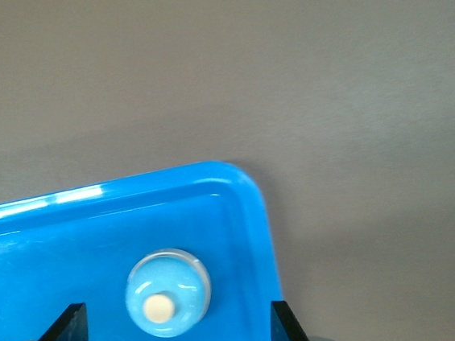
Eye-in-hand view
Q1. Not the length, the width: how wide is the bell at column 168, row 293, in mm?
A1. Probably around 63 millimetres.

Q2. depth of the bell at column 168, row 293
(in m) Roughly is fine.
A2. 0.22 metres, roughly.

